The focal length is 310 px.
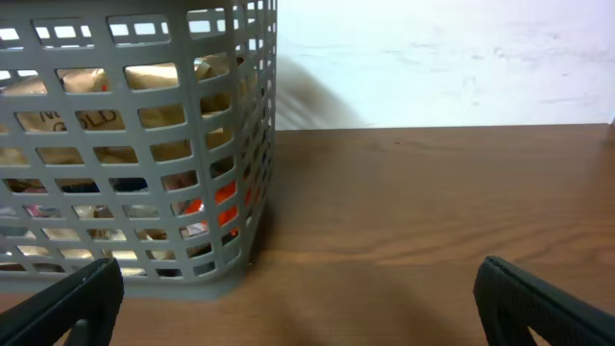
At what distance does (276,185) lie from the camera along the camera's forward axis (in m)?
0.459

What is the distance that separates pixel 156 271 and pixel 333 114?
447 millimetres

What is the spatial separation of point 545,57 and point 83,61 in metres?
0.678

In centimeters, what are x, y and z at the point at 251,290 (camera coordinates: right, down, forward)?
(-5.1, 11.4, 29.9)

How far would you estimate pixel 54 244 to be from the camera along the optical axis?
24.3 centimetres

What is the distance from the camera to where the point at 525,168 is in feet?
1.538

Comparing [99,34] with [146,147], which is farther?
[146,147]

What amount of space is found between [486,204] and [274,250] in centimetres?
27.7

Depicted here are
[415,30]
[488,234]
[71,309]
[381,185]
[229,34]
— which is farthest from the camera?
[415,30]

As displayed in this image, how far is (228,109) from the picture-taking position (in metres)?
0.203

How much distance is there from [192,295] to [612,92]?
77.2 cm

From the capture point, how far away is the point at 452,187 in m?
0.435

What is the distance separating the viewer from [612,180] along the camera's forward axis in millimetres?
435

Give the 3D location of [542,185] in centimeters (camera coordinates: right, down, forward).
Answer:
(33.1, 1.9, 43.0)

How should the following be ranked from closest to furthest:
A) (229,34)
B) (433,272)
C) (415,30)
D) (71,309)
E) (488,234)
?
(71,309)
(229,34)
(433,272)
(488,234)
(415,30)

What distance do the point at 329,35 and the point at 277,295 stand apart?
43.9 centimetres

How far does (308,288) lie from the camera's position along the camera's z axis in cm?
29.8

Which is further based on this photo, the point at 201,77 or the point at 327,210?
the point at 327,210

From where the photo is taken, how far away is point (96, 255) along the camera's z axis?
24.8cm

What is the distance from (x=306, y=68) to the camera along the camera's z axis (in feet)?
1.881

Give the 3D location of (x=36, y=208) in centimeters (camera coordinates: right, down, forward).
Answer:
(-19.9, 2.7, 22.9)

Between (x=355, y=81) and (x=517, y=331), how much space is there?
54.4 cm

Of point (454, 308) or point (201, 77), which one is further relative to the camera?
point (454, 308)
